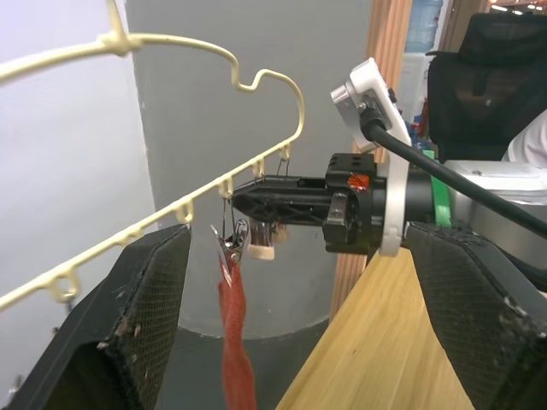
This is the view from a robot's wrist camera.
> Can you estimate how far the spot at 357,227 is from the spot at 291,203? Measure in millimetres. A rough figure will do. Digits only.
43
> Can you estimate how far the spot at 517,212 is from the spot at 426,238? Measure in millimetres. A rough figure will do. Digits only.
88
> Can you estimate how far the spot at 344,291 is from the spot at 380,214? Measure in millimetres. A rough figure will do. Digits only.
394
> Hey, which is nearer the camera, the spot at 426,238 or the spot at 291,203?
spot at 426,238
> Answer this for the image: the spot at 357,227 closer to the camera than the spot at 344,291? Write 1 for yes and 0 for no.
1
> Which of these two is further from the camera: the spot at 380,214, the spot at 517,212?
spot at 380,214
> What depth does the camera see the spot at 538,173 at? Measure in millimetres. A rough figure will do. Digits only.
190
